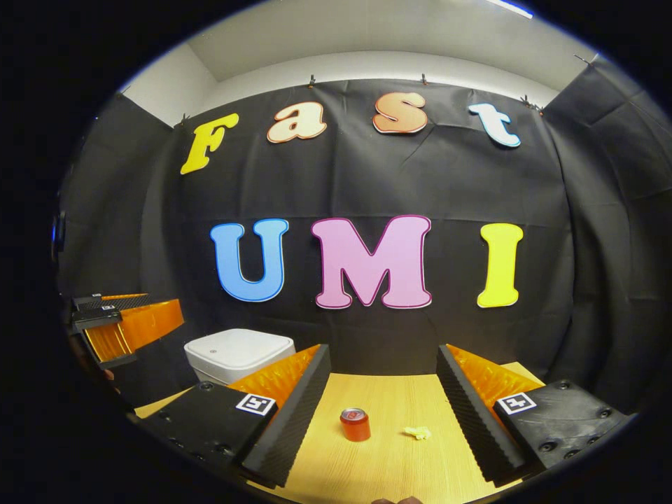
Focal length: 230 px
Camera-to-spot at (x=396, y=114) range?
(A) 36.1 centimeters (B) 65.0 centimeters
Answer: (B) 65.0 centimeters
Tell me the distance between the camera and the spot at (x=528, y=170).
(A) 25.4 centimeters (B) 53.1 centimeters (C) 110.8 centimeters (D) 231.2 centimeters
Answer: (B) 53.1 centimeters
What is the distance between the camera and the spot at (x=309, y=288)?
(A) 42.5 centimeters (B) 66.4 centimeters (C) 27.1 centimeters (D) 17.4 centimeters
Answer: (B) 66.4 centimeters
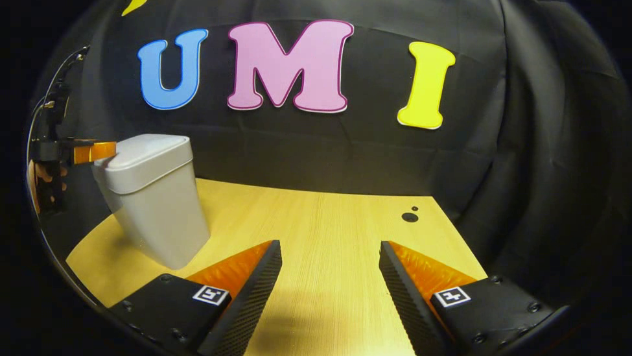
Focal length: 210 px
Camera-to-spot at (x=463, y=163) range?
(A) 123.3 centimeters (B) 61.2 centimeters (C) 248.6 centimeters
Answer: (B) 61.2 centimeters
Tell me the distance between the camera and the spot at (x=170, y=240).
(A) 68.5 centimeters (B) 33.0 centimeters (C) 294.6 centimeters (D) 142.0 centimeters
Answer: (B) 33.0 centimeters
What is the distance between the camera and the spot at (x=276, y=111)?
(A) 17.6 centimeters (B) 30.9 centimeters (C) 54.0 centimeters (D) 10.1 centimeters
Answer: (C) 54.0 centimeters
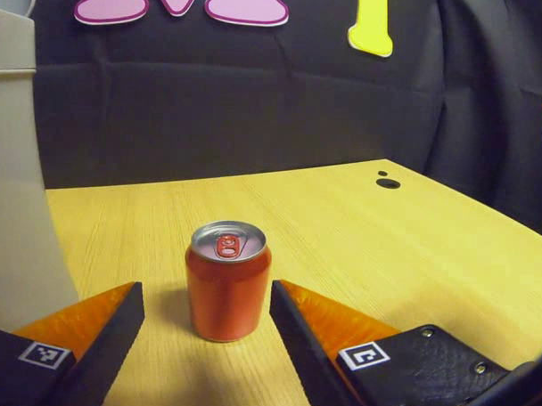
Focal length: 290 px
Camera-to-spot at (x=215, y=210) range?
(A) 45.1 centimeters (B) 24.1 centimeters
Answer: (A) 45.1 centimeters
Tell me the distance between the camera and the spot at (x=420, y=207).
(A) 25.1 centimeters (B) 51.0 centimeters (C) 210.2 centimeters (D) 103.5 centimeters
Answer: (B) 51.0 centimeters
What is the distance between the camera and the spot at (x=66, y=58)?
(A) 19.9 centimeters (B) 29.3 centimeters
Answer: (B) 29.3 centimeters
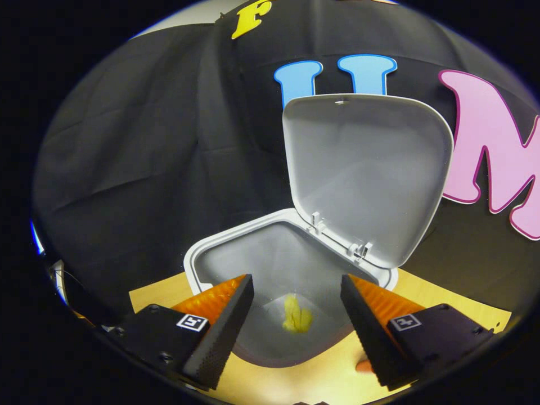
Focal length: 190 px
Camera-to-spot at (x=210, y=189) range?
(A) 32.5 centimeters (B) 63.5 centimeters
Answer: (B) 63.5 centimeters
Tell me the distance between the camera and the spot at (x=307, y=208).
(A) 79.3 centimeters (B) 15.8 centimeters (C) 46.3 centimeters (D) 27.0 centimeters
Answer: (D) 27.0 centimeters
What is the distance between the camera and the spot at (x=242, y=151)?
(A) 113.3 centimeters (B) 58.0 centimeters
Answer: (B) 58.0 centimeters
